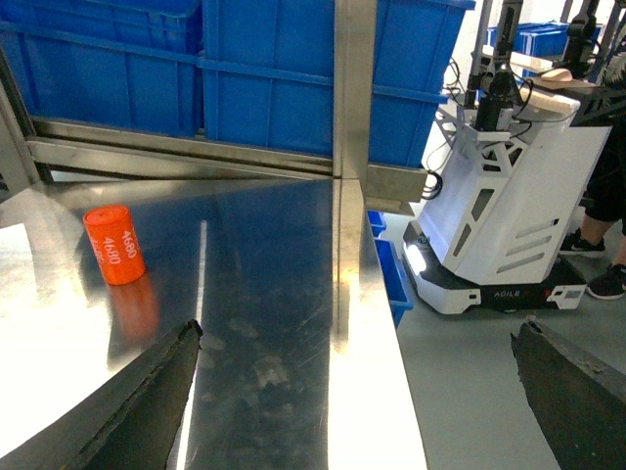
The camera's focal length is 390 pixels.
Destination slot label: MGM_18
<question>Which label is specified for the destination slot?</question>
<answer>The destination slot label is MGM_18.</answer>
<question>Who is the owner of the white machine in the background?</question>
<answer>The photo does not show who owns the white machine, so I cannot tell.</answer>
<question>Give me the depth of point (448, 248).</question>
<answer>roughly 154.0 centimeters</answer>
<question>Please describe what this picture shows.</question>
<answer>The picture shows a dark, glossy tabletop with a small upright object on it, two dark gripper fingers in the foreground, and blue bins and a white machine in the background.</answer>
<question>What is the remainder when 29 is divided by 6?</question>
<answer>Five</answer>
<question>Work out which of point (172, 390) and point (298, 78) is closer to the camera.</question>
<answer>point (172, 390)</answer>
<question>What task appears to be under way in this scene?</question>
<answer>Possibly picking up the orange object</answer>
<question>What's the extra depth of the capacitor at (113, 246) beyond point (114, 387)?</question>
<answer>roughly 35.8 centimeters</answer>
